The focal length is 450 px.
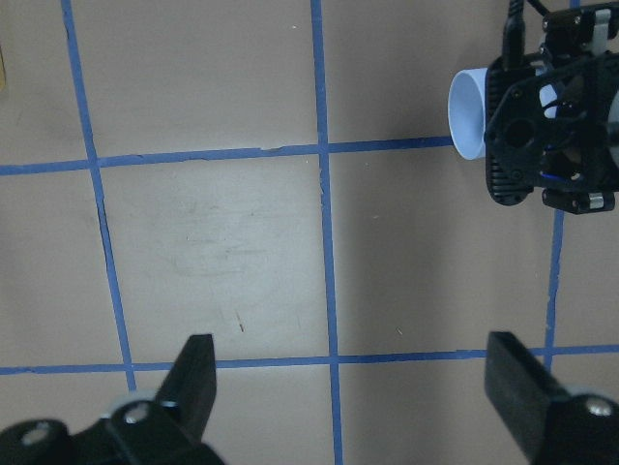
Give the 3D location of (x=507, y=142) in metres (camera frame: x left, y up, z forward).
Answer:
(-0.103, 0.048, 0.245)

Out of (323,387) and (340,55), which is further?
(323,387)

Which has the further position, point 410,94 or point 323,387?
point 323,387

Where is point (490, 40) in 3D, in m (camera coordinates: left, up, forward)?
(-0.165, 0.181, 0.430)

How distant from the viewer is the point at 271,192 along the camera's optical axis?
47.3cm

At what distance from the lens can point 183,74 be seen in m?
0.447

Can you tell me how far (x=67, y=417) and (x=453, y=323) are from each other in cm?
47.4

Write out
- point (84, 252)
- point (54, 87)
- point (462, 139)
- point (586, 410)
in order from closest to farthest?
point (586, 410)
point (462, 139)
point (54, 87)
point (84, 252)

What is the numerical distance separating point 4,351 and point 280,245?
1.163 feet

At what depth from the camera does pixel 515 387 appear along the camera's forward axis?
12.2 cm

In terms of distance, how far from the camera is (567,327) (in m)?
0.498

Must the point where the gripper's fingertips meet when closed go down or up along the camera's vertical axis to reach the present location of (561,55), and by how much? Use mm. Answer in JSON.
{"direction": "up", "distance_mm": 138}

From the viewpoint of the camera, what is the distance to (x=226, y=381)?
0.528 m

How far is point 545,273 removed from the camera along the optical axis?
484 millimetres

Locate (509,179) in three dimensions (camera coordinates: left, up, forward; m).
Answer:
(-0.108, 0.029, 0.255)

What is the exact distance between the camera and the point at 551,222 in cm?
47.0

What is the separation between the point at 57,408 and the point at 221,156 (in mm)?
372

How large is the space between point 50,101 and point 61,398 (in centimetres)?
34.6

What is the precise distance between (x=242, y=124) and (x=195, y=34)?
0.095 meters

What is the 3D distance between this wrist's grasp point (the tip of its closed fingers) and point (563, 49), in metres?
0.216

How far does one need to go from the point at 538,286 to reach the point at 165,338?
418mm

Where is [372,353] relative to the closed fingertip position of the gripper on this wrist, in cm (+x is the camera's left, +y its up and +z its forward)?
(-5.1, -10.0, 35.4)

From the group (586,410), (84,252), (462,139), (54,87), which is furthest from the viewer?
(84,252)

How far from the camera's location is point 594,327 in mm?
497

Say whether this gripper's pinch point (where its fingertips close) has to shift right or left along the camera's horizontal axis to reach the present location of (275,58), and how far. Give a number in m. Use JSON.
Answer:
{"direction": "left", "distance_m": 0.053}

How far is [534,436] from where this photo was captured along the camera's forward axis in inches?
4.26
